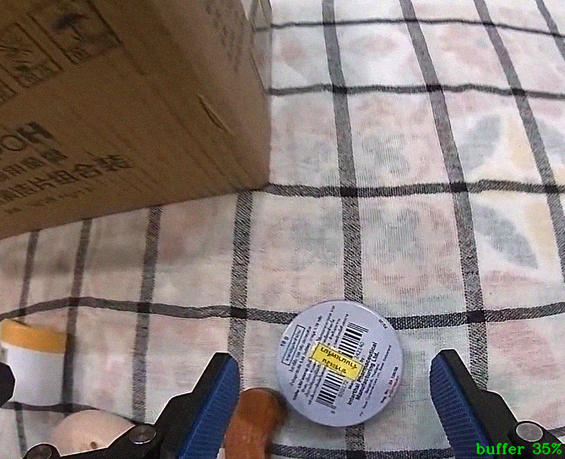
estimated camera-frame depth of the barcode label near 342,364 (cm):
13.3
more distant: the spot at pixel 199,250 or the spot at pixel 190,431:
spot at pixel 199,250
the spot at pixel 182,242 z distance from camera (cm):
18.5
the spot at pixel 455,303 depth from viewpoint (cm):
14.7
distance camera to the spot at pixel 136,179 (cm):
16.1
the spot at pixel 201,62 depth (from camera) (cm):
10.3
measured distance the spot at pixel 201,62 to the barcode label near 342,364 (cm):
11.4
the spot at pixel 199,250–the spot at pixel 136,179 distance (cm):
4.6
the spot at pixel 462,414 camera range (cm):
7.8
